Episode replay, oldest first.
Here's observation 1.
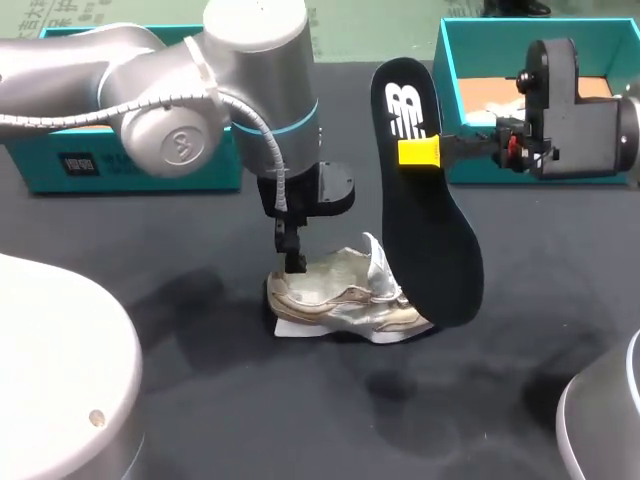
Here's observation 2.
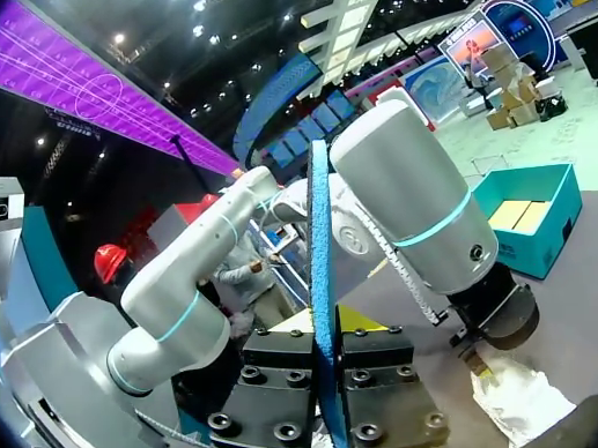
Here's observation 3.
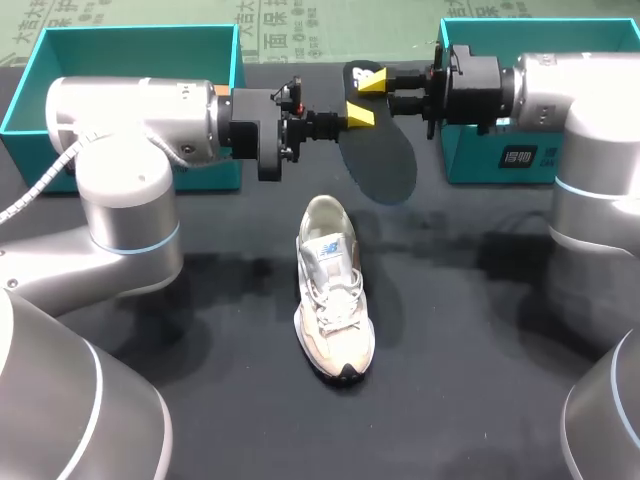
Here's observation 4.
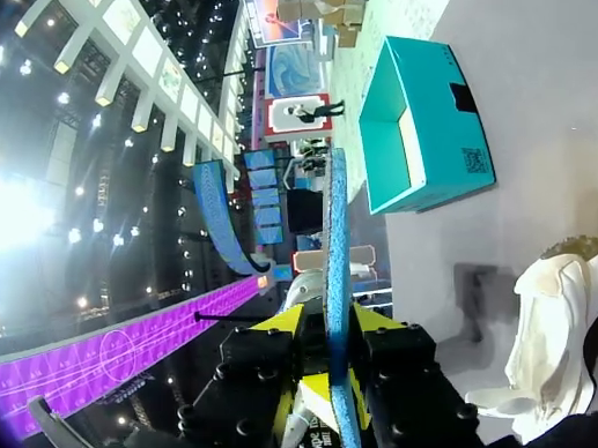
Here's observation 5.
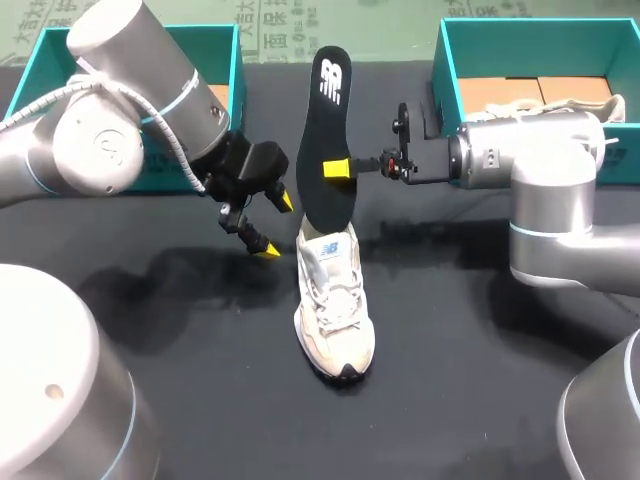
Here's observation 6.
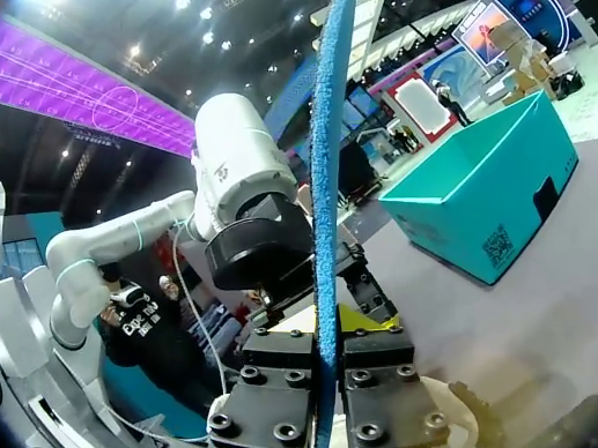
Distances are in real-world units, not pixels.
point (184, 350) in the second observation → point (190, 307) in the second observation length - 7 cm
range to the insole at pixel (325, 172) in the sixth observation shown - 7 cm
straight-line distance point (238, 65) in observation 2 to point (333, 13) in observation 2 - 328 cm
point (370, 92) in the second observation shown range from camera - 740 cm
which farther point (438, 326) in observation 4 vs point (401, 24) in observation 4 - point (401, 24) in observation 4
